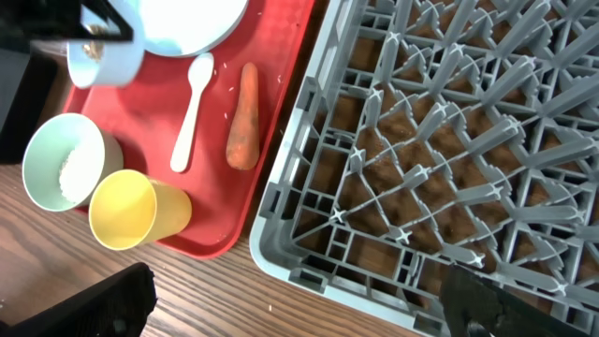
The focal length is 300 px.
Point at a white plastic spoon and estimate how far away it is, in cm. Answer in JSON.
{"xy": [202, 65], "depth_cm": 38.6}
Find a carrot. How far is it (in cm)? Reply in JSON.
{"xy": [244, 135], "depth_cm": 33.3}
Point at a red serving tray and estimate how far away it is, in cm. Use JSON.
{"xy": [138, 111], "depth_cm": 40.3}
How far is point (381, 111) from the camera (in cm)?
33.5
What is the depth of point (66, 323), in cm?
6.1
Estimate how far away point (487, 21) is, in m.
0.304
